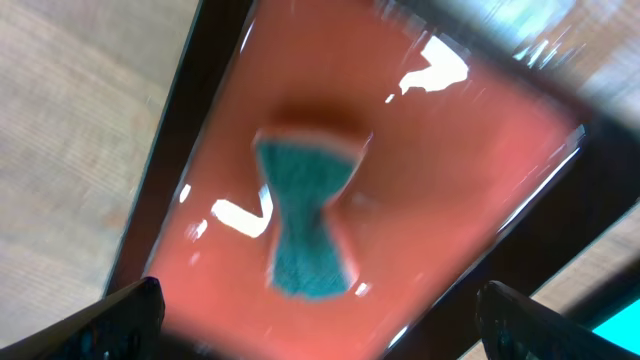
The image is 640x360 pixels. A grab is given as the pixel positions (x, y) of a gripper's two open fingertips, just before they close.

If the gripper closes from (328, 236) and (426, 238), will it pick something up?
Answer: No

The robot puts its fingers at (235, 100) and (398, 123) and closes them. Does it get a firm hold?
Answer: No

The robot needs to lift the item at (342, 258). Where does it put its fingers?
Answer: [[261, 204], [359, 207]]

